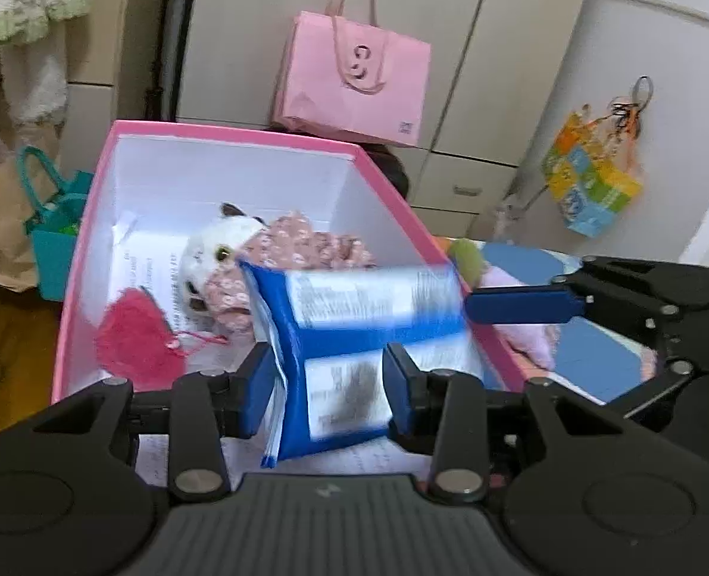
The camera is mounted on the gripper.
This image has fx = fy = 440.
| the surface at (182,193) vs the surface at (302,106) nearer | surface at (182,193) |
| distance camera to the surface at (93,74) (centimeters) | 89.4 |
| the surface at (203,415) camera range (centimeters) | 8.4 |
| camera-to-surface at (623,191) distance (centimeters) | 88.1 |
| measured distance the surface at (623,191) to the surface at (203,415) (centimeters) | 106.2 |
| the surface at (541,335) or the surface at (454,395) nearer camera | surface at (454,395) |
| 3D distance between the surface at (182,193) and the surface at (541,335) (centimeters) | 34.0 |
